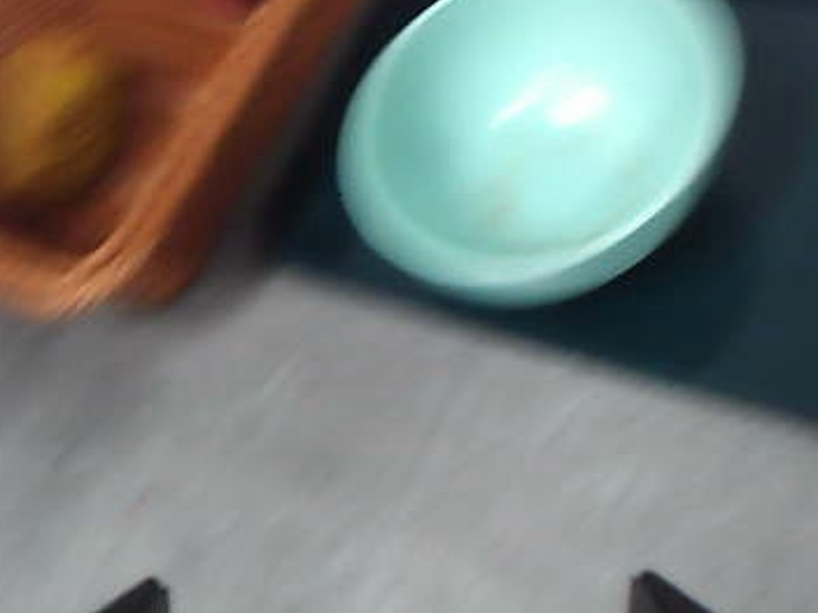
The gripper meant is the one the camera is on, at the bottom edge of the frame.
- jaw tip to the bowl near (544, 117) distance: 300 millimetres.
